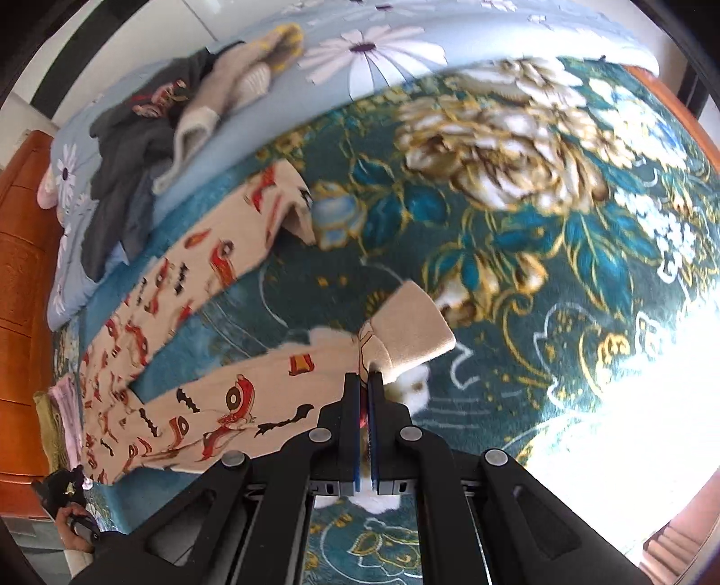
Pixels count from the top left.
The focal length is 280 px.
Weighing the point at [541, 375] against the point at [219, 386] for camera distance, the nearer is the point at [541, 375].
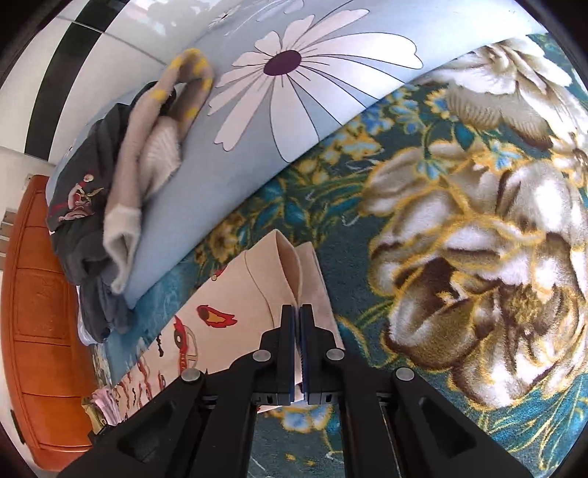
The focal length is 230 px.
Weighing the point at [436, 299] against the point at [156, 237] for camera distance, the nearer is the point at [436, 299].
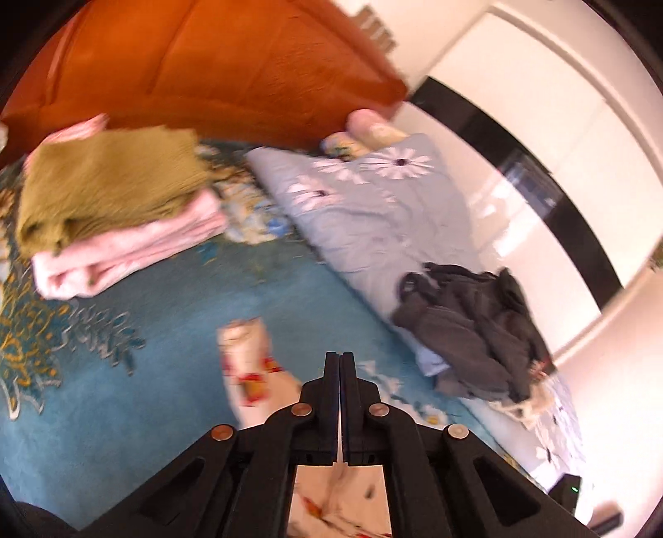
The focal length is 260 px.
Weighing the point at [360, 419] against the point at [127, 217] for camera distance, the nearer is the point at [360, 419].
